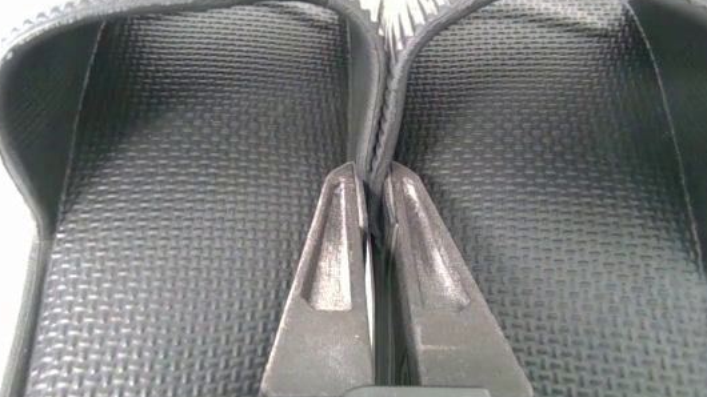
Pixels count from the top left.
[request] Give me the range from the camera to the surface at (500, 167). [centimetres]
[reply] 14.7
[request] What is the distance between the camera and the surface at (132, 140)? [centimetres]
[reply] 14.4
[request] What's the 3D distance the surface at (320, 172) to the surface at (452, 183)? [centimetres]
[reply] 4.4
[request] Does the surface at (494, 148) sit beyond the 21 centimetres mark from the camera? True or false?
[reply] false
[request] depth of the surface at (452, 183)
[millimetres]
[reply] 146
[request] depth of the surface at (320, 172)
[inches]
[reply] 5.5
